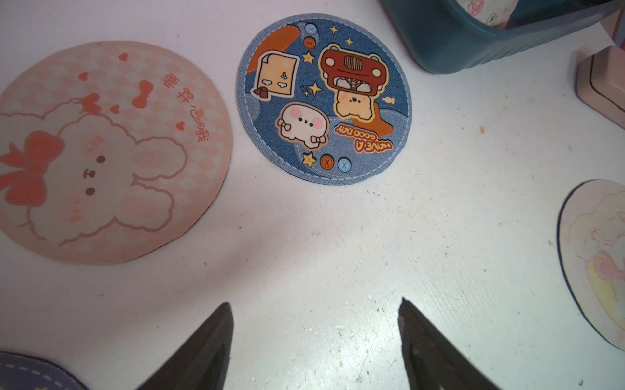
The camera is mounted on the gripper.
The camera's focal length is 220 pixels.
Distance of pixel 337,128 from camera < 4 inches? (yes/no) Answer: No
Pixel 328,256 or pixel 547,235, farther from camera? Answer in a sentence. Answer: Measured from the camera, the farther of pixel 328,256 and pixel 547,235 is pixel 547,235.
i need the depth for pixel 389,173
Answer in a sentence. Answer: Relative to the camera, pixel 389,173 sits at a depth of 8.7 inches.
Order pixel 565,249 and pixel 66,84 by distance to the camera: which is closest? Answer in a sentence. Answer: In this photo, of pixel 565,249 and pixel 66,84, the one closer to the camera is pixel 66,84.
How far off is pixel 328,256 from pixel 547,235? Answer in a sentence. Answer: A straight line from pixel 547,235 to pixel 328,256 would be 9.8 inches long.
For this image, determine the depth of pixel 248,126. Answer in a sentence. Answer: From where the picture was taken, pixel 248,126 is about 8.0 inches away.
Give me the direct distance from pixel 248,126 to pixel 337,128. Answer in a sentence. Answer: Measured point to point, pixel 248,126 and pixel 337,128 are 3.4 inches apart.
